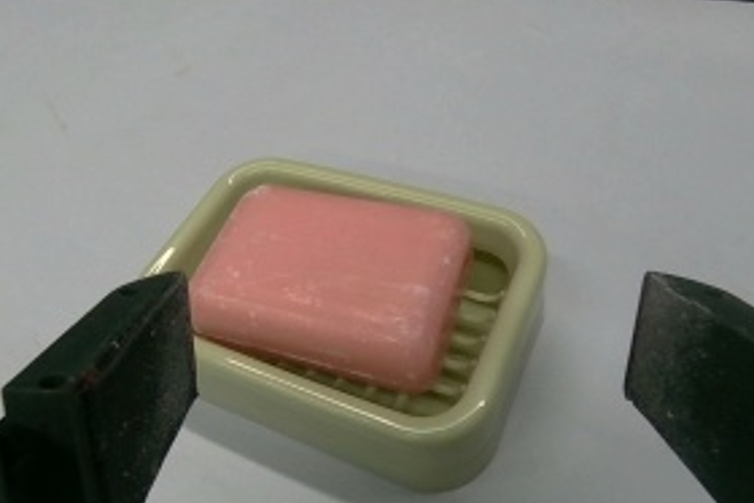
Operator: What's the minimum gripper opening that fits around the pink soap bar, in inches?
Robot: Best guess: 2.1 inches.
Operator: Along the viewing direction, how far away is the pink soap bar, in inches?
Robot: Maybe 6.4 inches.
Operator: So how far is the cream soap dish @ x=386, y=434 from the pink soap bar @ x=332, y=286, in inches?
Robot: The distance is about 1.7 inches.
